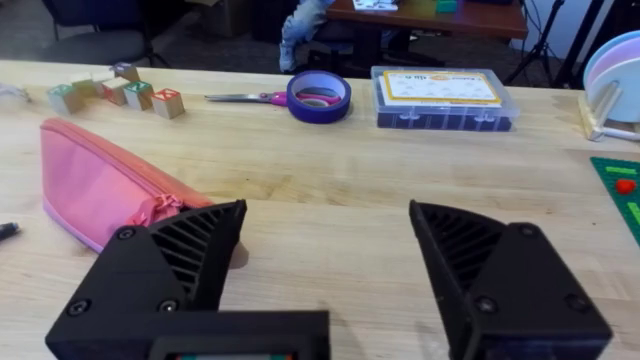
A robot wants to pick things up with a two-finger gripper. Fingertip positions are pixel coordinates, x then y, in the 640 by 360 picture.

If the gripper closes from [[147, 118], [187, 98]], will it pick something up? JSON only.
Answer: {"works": true}

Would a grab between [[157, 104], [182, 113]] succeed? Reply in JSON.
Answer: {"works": true}

